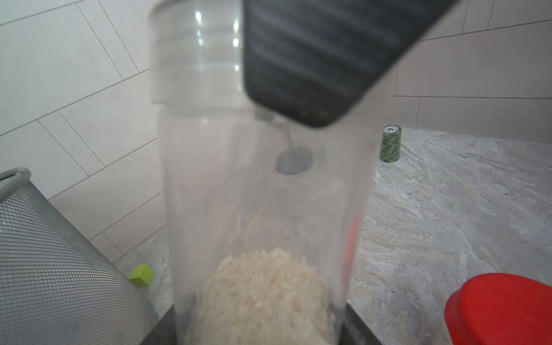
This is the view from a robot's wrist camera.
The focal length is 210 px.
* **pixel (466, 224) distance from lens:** 33.3 cm
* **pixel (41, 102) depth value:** 36.7 cm
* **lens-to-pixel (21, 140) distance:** 36.1 cm
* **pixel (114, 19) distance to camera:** 40.7 cm
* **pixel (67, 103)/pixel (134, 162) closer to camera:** pixel (67, 103)
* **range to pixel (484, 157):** 42.6 cm
